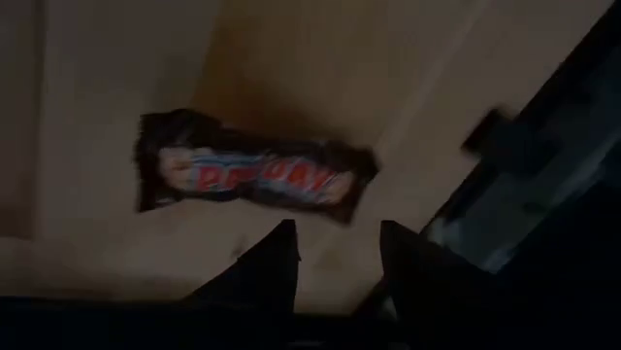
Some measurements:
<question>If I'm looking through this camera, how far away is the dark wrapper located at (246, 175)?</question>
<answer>13.1 centimeters</answer>
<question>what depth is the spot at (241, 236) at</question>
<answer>18.6 centimeters</answer>
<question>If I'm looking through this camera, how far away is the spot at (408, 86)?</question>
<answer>15.2 centimeters</answer>
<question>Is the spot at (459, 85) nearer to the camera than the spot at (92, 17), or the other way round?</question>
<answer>the spot at (92, 17)</answer>
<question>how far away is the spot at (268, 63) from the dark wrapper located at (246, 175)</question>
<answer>4.7 centimeters</answer>
